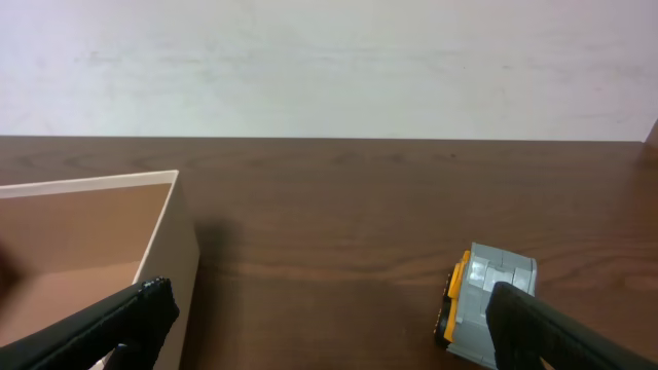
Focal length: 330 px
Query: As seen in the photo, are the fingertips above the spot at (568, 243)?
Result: no
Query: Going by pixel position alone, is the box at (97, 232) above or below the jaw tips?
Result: above
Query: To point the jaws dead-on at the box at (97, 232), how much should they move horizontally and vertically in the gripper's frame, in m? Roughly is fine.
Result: 0.22 to the left; 0.10 down
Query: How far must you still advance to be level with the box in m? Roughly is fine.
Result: 0.19
